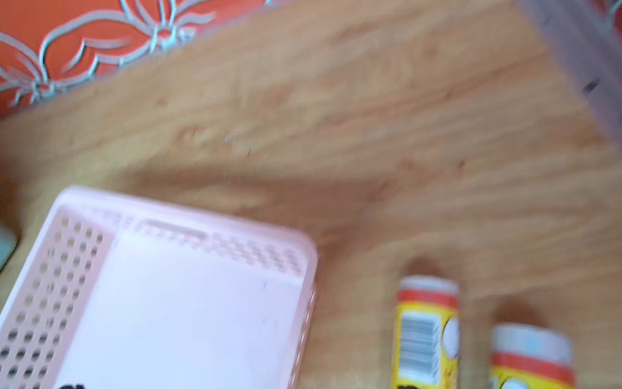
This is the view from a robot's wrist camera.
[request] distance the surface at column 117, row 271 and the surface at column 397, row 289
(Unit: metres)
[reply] 0.283
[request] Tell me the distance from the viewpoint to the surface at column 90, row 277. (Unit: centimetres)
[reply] 31.5
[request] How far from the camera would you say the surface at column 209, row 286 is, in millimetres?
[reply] 299
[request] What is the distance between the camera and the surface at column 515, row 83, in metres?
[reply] 0.348
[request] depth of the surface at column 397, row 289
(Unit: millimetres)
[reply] 280
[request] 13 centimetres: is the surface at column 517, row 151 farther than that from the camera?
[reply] yes
